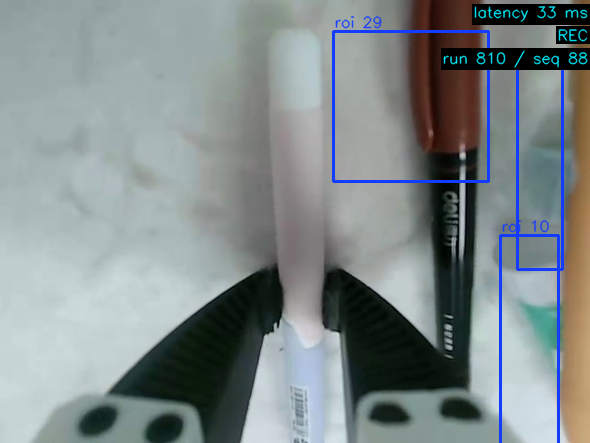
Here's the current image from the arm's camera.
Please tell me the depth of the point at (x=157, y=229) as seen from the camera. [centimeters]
12.8 centimeters

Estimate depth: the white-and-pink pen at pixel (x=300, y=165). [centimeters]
11.8 centimeters

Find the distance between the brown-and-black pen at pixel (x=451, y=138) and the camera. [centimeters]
11.5 centimeters

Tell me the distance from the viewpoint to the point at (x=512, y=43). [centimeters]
11.5 centimeters

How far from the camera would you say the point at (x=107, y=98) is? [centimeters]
11.2 centimeters

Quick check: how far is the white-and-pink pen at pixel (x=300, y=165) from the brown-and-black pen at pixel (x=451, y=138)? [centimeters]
4.2 centimeters

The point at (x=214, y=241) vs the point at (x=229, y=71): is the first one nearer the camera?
no

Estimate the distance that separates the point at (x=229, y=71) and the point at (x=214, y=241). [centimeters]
5.1 centimeters

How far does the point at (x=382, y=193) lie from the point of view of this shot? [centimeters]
13.0 centimeters

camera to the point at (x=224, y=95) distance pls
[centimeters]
11.3 centimeters

